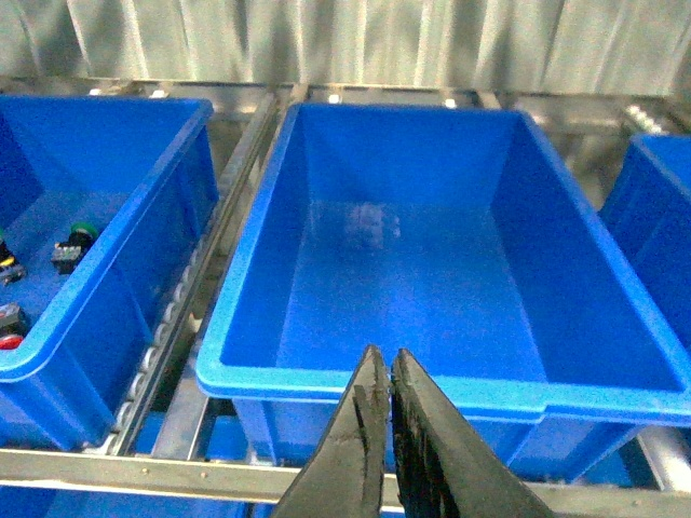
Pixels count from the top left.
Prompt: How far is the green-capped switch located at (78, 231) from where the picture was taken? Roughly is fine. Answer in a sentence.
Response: From the viewpoint of this photo, the green-capped switch located at (78, 231) is 62 cm away.

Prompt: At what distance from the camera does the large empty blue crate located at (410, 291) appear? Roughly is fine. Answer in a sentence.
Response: The z-distance from the camera to the large empty blue crate located at (410, 291) is 59 cm.

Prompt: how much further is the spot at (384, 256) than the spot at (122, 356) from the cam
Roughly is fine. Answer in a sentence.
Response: The spot at (384, 256) is more remote from the camera than the spot at (122, 356) by 22 cm.

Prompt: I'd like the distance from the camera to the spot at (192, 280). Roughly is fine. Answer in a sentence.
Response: Looking through the camera, the spot at (192, 280) is about 56 cm away.

